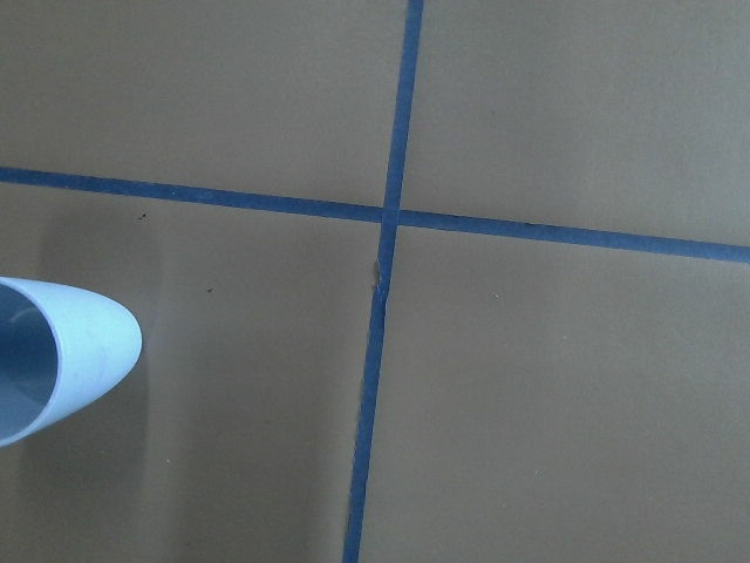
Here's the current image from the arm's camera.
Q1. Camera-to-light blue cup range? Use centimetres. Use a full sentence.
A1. Looking through the camera, the light blue cup is about 24.4 cm away.

